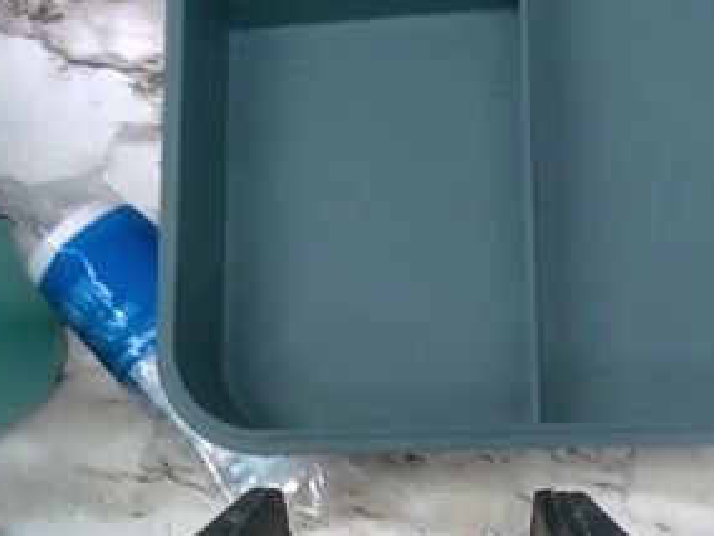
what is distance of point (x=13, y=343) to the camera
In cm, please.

25.2 centimeters

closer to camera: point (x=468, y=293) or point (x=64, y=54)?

point (x=468, y=293)

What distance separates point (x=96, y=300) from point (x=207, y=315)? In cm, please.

3.1 centimeters

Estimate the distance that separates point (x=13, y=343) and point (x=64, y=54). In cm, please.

8.9 centimeters

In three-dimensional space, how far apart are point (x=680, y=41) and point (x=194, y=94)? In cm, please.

11.3 centimeters

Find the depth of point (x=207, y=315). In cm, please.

22.5 centimeters

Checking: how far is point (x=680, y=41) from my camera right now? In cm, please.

23.6 centimeters

